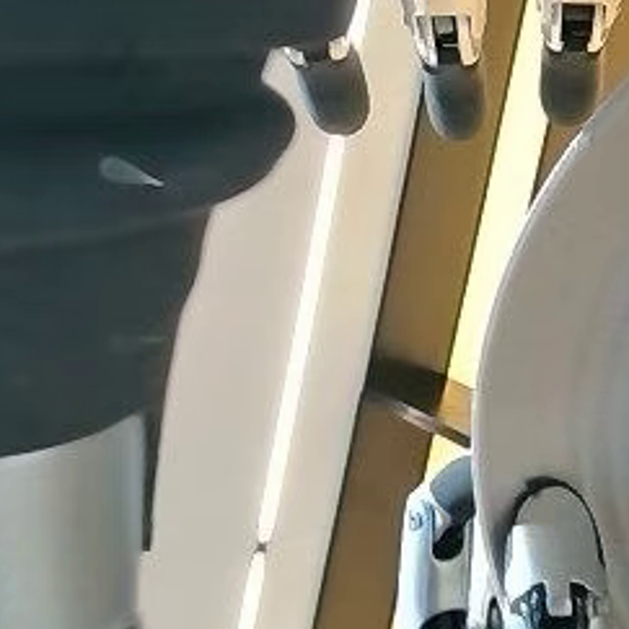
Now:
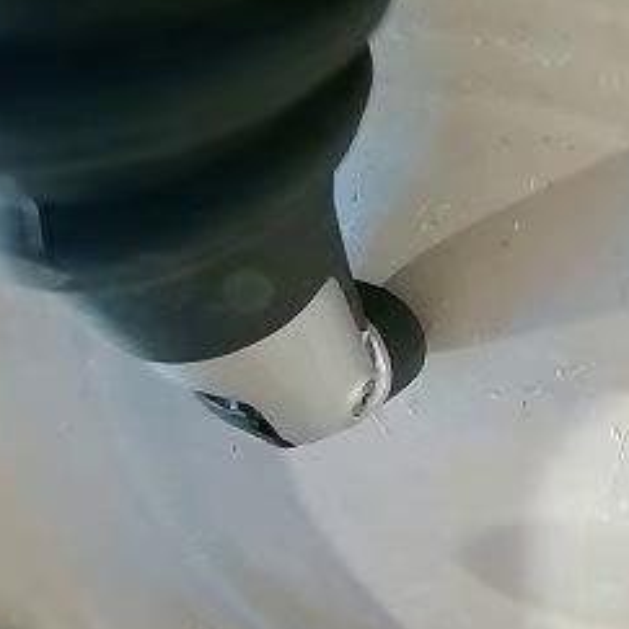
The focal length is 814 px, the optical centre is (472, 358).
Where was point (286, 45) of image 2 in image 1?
on the gripper
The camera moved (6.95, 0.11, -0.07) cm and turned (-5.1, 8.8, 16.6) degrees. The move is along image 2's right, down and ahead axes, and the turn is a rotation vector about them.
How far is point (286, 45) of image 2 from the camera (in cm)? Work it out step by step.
In image 1: it moves with the camera, so can't triangulate
Estimated depth ≈ 6.6 cm
